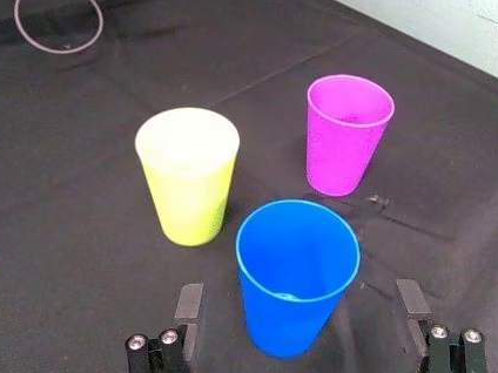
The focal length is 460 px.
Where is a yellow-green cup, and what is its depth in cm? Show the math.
Location: (186, 146)
Opposite edges: (176, 107), (217, 234)
Span in the image = √((217 − 176)² + (234 − 107)²) = 133 px
Real span ≈ 9.3 cm
Depth = focal length × real span ÷ span in the image = 460 × 9.3 ÷ 133 = 32.2 cm
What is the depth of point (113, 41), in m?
0.53
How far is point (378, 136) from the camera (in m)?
0.34
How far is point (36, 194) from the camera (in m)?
0.35
